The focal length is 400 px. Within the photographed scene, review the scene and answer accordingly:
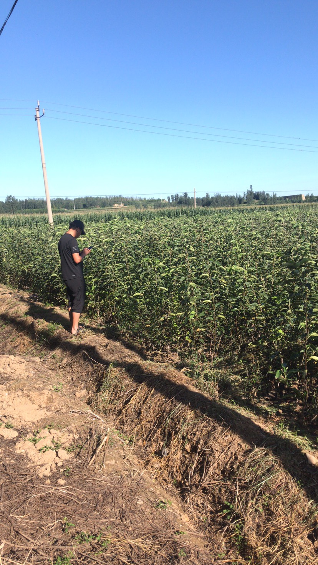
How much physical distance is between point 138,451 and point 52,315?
177 inches

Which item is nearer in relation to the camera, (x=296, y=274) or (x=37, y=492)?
(x=37, y=492)

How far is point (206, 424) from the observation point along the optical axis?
3.83 meters

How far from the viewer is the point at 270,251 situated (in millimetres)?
5750

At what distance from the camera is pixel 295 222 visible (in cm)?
929

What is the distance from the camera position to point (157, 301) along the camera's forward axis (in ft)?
18.1

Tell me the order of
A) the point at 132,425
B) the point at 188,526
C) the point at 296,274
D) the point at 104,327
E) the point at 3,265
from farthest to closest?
the point at 3,265
the point at 104,327
the point at 132,425
the point at 296,274
the point at 188,526

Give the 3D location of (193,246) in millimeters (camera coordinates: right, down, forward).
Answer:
(572, -597, 6613)

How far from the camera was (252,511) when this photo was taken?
119 inches

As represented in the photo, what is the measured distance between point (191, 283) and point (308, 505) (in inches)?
99.4

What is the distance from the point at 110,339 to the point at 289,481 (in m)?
3.78

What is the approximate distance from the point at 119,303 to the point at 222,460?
3.80 metres

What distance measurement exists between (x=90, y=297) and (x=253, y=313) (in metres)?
3.63

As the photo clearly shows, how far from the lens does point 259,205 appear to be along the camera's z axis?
54875 mm

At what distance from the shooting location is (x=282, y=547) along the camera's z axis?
2771 mm

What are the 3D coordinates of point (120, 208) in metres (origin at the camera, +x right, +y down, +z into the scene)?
(-4.89, -9.28, 50.41)

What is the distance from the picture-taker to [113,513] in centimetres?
306

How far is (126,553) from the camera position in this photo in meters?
2.70

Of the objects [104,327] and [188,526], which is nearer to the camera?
[188,526]

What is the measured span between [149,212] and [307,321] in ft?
125

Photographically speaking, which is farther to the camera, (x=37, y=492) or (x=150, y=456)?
(x=150, y=456)

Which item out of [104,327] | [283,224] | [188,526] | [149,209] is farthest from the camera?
[149,209]

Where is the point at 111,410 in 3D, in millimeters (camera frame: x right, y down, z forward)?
(-565, 1543, 4824)
